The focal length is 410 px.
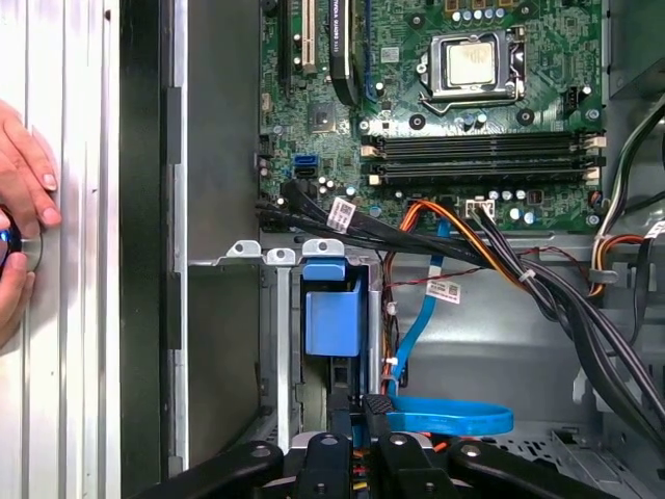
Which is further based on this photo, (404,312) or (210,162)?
(404,312)

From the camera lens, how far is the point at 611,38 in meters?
0.292

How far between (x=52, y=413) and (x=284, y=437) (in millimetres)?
320

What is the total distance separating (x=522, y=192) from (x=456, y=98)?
83mm

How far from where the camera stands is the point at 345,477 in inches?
3.58

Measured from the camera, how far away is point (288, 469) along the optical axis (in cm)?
10.7

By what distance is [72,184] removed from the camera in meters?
0.375

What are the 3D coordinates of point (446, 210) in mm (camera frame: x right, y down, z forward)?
(73, -28, 260)

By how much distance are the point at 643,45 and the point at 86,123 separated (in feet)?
1.424

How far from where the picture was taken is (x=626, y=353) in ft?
0.663

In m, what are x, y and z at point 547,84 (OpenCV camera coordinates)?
(0.153, -0.121, 0.288)

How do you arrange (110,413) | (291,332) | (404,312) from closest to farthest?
(291,332), (404,312), (110,413)

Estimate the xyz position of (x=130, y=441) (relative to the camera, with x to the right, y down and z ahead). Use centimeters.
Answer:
(-8.2, 7.6, 16.7)

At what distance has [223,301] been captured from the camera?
241mm

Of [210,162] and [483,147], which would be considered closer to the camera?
[210,162]

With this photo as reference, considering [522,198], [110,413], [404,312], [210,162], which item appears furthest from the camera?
[110,413]

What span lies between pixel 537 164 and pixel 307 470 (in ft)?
0.854

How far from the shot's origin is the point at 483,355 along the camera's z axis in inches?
12.30

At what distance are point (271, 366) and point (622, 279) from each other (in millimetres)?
250

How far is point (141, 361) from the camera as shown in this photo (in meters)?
0.167

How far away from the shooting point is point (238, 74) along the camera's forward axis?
26.7 centimetres

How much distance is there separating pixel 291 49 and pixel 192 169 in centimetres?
18.3

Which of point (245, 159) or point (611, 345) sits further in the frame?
point (245, 159)
